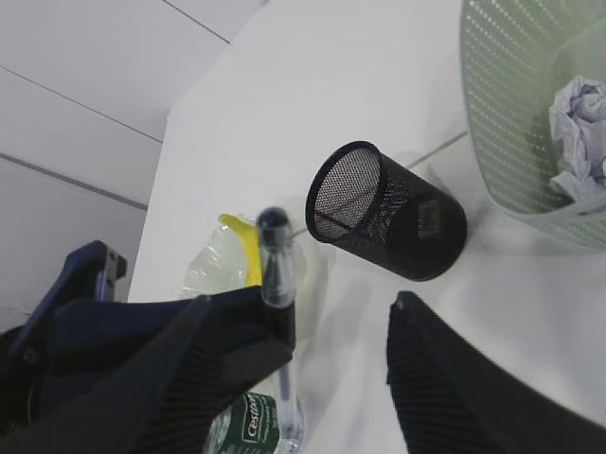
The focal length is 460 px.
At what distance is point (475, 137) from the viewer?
0.284 metres

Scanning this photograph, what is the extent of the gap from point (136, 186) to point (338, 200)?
4.018ft

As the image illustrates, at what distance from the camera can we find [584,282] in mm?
292

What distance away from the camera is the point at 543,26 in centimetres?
35.5

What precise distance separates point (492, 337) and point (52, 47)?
3.553 feet

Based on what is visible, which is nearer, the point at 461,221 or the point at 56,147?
the point at 461,221

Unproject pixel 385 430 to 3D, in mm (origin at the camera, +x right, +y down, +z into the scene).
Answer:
(63, 172, 363)

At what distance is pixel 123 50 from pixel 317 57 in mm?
574

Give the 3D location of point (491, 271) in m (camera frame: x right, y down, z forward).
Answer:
(0.137, 0.046, 0.343)

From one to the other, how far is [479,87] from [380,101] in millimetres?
220

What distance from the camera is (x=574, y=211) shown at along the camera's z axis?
0.215m

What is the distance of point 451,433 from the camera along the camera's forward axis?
0.076m

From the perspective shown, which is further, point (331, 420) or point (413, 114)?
point (413, 114)

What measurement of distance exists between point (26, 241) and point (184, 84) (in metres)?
0.662

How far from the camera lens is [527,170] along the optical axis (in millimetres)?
309

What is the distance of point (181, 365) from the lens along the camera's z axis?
0.086m

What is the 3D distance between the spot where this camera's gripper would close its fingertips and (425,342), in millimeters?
39

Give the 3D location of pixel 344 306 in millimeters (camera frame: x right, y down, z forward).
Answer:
(38, 95, 450)

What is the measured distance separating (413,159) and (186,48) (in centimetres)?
77.7

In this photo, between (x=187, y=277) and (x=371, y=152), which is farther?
(x=187, y=277)

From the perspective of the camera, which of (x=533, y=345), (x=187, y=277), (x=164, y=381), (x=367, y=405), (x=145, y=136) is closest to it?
(x=164, y=381)

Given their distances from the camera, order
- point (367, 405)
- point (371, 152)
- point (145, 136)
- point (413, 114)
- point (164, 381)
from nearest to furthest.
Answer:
point (164, 381) → point (371, 152) → point (367, 405) → point (413, 114) → point (145, 136)

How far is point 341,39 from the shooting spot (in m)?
0.652

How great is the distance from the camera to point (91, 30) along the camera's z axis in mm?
1001

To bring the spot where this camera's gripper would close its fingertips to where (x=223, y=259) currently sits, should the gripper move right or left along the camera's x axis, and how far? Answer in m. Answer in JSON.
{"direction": "left", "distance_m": 0.107}

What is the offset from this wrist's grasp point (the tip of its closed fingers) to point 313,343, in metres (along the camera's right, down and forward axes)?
(0.010, 0.109, 0.343)

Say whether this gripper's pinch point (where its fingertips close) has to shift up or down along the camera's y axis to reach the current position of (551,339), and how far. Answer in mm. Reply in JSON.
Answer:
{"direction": "down", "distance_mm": 56}
